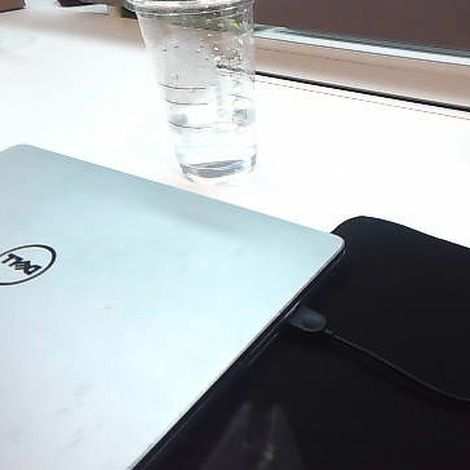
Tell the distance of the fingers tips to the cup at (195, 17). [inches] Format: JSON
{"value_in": 13.5}
